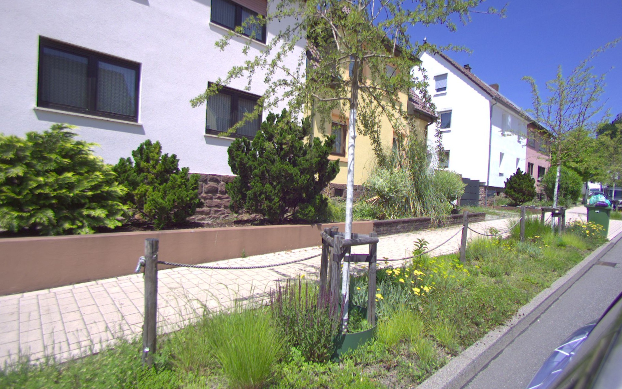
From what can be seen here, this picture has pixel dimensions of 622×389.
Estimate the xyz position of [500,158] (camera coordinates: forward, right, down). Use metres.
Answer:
(22.43, 13.52, -2.19)

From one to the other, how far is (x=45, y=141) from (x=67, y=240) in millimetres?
1580

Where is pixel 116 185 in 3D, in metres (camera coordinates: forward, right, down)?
(5.22, -3.09, -0.07)

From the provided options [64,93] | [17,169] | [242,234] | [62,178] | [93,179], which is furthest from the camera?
[64,93]

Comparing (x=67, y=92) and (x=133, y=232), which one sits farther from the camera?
(x=67, y=92)

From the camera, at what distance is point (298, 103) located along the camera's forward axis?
2611 millimetres

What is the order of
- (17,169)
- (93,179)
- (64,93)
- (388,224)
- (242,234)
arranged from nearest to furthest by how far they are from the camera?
(17,169)
(93,179)
(242,234)
(64,93)
(388,224)

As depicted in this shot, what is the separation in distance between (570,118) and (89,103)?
1203 centimetres

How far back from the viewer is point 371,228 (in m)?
8.24

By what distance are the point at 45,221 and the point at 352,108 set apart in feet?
13.6

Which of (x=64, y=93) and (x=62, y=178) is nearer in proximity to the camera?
(x=62, y=178)

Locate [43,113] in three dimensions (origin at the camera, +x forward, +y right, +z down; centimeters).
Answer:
(614, -502, -141)

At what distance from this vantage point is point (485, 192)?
21.2m

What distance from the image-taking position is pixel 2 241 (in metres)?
3.69

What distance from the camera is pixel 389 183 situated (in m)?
9.91

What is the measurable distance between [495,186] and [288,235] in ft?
67.7

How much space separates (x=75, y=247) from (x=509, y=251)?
796 cm

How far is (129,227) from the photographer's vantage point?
568 centimetres

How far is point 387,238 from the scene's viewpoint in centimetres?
823

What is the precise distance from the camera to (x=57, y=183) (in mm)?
4458

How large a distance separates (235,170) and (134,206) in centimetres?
225

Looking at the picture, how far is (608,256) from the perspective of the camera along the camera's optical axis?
25.0 feet

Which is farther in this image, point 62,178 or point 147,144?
point 147,144
